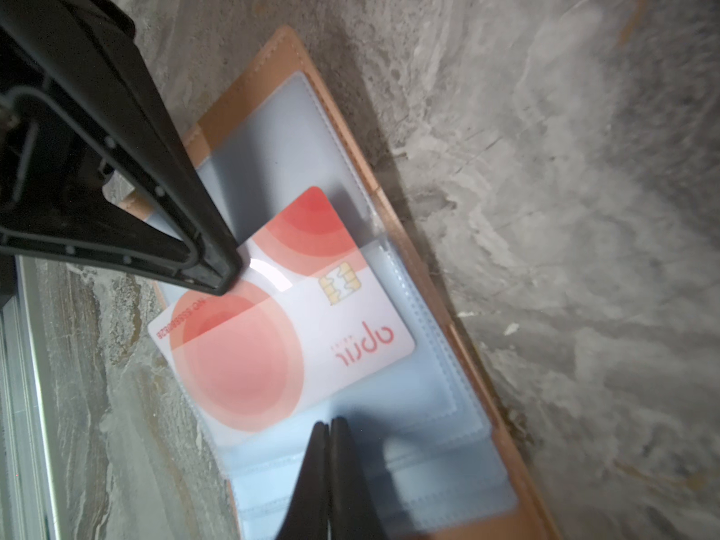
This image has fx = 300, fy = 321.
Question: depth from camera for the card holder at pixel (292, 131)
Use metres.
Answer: That's 0.10 m.

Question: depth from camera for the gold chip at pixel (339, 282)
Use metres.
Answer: That's 0.09 m.

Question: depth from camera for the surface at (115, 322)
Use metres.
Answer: That's 0.15 m.

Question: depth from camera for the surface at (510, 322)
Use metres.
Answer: That's 0.09 m.

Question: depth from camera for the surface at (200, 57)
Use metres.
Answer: That's 0.14 m.

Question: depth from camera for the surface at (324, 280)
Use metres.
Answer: That's 0.09 m.

